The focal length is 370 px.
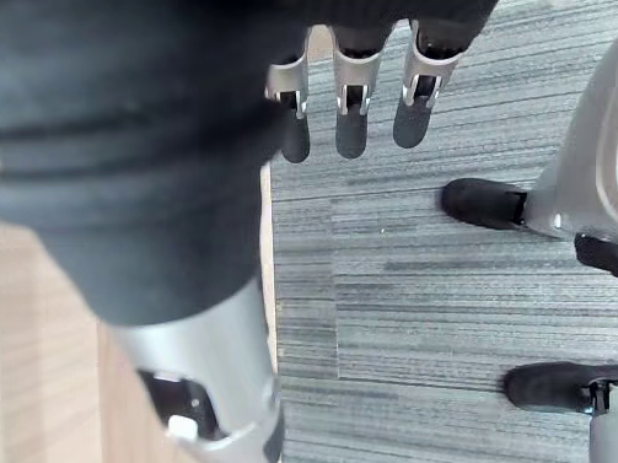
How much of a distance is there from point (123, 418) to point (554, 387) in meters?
0.73

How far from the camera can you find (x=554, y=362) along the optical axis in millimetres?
532

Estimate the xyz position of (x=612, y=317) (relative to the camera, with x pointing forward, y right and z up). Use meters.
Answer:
(0.510, 0.418, -0.119)

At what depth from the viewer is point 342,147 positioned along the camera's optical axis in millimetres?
201

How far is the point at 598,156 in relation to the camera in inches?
6.12

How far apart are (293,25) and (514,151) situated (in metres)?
0.59

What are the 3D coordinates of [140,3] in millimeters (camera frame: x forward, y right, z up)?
(35, -16, 21)

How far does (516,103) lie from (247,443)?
0.62m

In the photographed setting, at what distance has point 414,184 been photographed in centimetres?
60.0

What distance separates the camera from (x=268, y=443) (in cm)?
7.3

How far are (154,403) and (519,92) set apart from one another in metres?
0.63

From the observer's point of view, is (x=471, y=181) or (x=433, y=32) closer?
(x=433, y=32)

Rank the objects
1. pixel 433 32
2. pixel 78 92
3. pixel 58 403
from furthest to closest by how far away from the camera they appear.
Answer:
pixel 58 403, pixel 433 32, pixel 78 92

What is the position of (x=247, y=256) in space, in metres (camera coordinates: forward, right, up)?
(0.056, -0.009, -0.004)

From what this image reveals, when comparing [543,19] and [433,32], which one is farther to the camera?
[543,19]

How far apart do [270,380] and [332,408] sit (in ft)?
2.11

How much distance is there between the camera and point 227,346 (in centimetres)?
5.8

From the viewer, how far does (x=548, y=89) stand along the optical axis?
1.760 ft

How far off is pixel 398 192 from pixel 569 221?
350 millimetres

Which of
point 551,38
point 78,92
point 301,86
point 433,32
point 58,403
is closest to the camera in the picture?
point 78,92

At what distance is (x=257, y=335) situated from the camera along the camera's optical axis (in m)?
0.06

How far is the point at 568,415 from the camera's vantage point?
1.730 ft
